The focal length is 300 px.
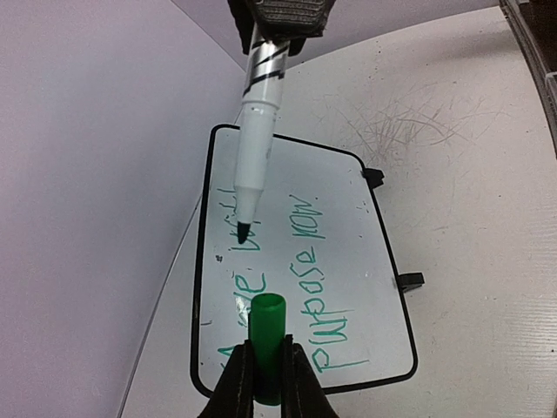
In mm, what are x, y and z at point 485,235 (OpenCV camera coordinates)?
(237, 35, 268)

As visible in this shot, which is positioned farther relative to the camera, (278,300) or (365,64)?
(365,64)

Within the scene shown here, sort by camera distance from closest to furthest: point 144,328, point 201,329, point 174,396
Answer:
point 201,329
point 174,396
point 144,328

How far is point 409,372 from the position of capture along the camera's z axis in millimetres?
230

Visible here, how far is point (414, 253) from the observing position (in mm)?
318

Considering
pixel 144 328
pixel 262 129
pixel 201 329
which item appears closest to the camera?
pixel 262 129

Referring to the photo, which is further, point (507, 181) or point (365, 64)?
point (365, 64)

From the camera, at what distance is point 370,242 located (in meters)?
0.31

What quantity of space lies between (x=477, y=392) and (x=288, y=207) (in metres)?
0.28

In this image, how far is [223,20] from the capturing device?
731 millimetres

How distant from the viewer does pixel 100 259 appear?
57.0 centimetres

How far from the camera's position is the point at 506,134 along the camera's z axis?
0.964ft

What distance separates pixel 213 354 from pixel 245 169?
0.17 m

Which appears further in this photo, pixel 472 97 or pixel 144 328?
pixel 144 328

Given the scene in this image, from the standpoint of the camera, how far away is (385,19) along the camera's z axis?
0.55 meters

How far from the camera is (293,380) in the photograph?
0.07 meters

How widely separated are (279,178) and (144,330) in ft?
1.81

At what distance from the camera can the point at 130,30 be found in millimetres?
611

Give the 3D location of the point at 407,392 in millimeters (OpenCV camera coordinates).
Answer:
(142, 197, 243)

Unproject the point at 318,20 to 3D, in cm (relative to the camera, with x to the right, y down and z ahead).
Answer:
(1.1, -4.4, 6.1)

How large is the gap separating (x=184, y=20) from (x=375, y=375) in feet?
3.01

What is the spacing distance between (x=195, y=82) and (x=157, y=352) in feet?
2.25

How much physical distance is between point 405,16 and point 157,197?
71.1cm
